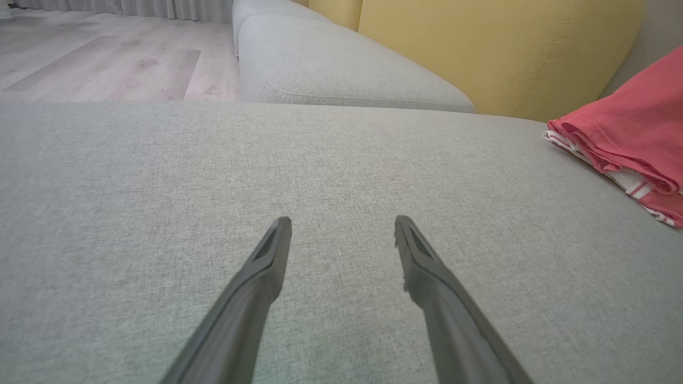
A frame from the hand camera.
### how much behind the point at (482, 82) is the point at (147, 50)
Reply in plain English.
Measured from the camera, the point at (147, 50) sits behind the point at (482, 82) by 990 mm.

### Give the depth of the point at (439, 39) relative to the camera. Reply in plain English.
The image puts the point at (439, 39) at a depth of 834 mm.

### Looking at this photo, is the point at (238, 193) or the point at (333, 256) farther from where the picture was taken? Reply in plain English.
In terms of distance to the camera, between the point at (238, 193) and the point at (333, 256) the larger belongs to the point at (238, 193).

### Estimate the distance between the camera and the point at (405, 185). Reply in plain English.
The depth of the point at (405, 185) is 213 mm.

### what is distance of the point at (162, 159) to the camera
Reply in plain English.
The z-distance from the camera to the point at (162, 159) is 192 mm.

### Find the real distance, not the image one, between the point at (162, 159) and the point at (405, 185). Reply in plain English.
The segment joining the point at (162, 159) and the point at (405, 185) has a length of 188 mm.

